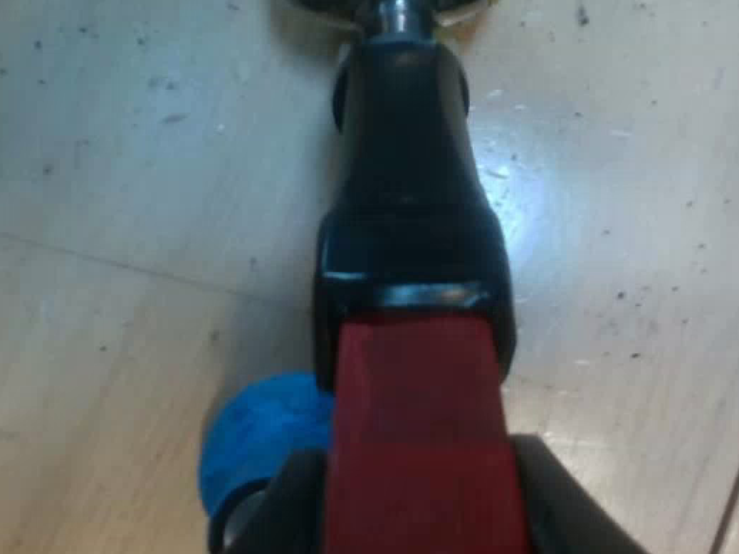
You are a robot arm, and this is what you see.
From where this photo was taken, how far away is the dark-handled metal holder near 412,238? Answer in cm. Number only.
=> 12.7
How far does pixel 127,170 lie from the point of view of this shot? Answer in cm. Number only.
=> 23.2
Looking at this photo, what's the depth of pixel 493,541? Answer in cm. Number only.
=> 8.9
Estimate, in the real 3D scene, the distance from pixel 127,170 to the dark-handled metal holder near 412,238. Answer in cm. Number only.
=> 12.9
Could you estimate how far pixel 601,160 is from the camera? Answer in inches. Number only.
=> 9.1
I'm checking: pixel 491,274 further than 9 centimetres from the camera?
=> yep
